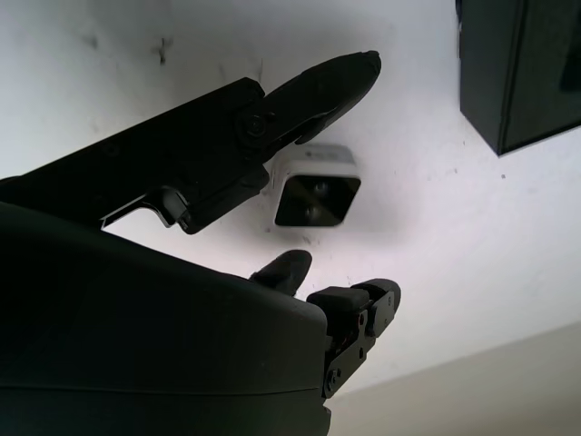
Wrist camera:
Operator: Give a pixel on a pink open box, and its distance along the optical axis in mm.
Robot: Not found.
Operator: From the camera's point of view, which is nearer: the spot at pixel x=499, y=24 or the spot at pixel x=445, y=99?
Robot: spot at pixel x=499, y=24
